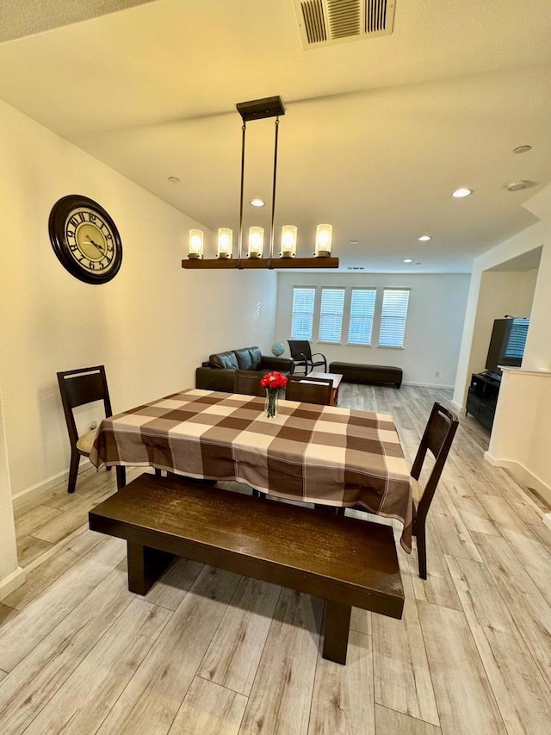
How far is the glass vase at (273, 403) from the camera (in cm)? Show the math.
Opposite edges: (272, 388), (271, 418)
Physical size ~ 19.5 cm
Size in pixels = sqrt((272 - 271)**2 + (418 - 388)**2) = 30 px
Focal length ~ 280 px
Depth = focal length * physical size / size in pixels = 280 * 19.5 / 30 = 182.0 cm
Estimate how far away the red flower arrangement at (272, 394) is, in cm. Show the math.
Opposite edges: (282, 373), (266, 417)
Physical size ~ 28.6 cm
Size in pixels = sqrt((282 - 266)**2 + (417 - 373)**2) = 47 px
Depth = focal length * physical size / size in pixels = 280 * 28.6 / 47 = 170.4 cm
